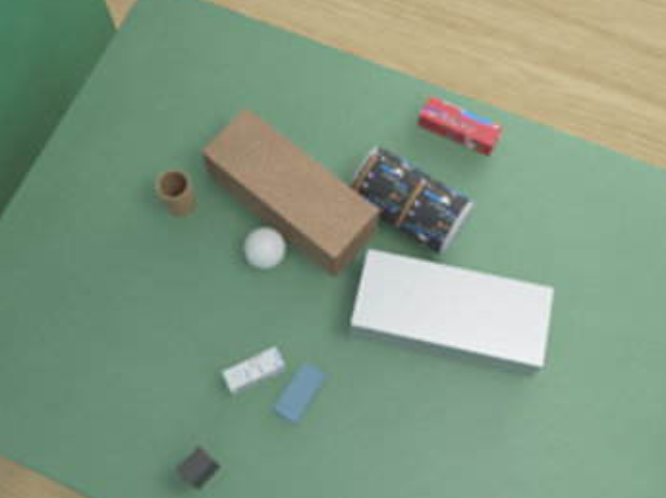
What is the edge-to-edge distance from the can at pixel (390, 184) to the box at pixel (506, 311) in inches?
0.8
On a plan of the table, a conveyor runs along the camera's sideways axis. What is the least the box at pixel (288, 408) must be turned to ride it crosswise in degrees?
34
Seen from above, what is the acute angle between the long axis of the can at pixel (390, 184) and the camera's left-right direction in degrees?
34
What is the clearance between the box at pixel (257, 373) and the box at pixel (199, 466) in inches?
2.4
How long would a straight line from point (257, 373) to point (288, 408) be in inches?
1.8
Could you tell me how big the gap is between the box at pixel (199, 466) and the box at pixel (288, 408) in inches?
2.9
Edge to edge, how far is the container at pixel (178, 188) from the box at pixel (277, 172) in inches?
1.1
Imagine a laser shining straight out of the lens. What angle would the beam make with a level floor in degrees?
69
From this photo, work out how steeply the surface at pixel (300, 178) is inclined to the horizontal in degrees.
0
